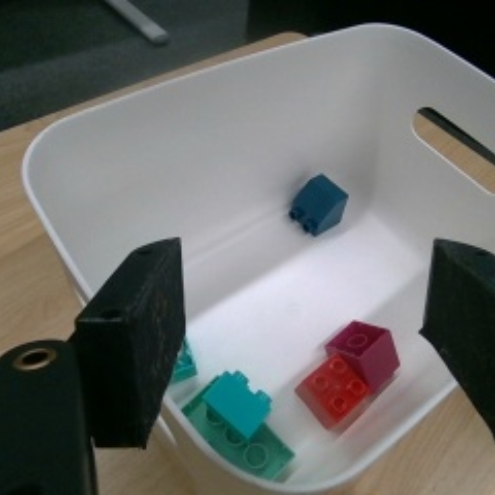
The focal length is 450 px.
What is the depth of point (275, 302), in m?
0.32
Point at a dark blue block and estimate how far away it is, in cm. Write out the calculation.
Position in the image: (320, 199)
Edges: (301, 224), (338, 187)
Apparent size = sqrt((338 - 301)**2 + (224 - 187)**2) = 52 px
True size ~ 4.0 cm
Depth = focal length * true size / apparent size = 450 * 4.0 / 52 = 34.6 cm
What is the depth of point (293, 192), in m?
0.36
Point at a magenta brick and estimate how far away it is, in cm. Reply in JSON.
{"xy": [364, 345], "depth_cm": 28.4}
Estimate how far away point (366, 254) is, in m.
0.36
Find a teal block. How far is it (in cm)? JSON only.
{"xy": [260, 454], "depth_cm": 23.8}
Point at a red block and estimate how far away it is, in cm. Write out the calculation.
Position in the image: (333, 388)
Edges: (315, 372), (354, 415)
Apparent size = sqrt((354 - 315)**2 + (415 - 372)**2) = 58 px
True size ~ 3.5 cm
Depth = focal length * true size / apparent size = 450 * 3.5 / 58 = 27.2 cm
